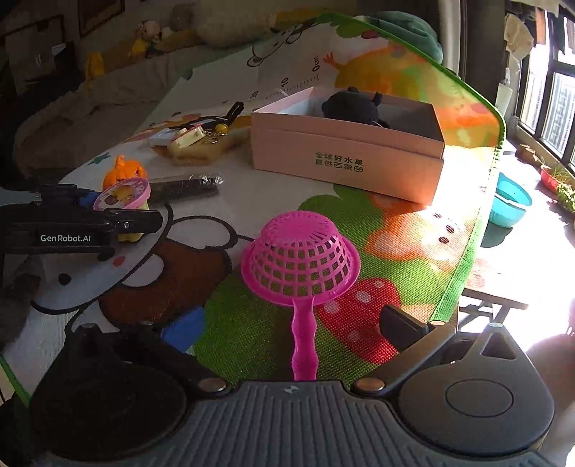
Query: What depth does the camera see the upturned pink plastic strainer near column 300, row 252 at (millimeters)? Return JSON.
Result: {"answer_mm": 144}
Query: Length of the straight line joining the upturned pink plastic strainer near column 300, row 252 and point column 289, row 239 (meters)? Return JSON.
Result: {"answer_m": 0.010}
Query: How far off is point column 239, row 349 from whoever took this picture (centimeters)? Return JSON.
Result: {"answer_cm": 14.1}
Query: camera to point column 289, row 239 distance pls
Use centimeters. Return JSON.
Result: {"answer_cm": 14.8}
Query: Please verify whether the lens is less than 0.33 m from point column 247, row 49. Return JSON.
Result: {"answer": false}
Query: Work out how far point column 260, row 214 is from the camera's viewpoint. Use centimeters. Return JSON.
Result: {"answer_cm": 23.7}
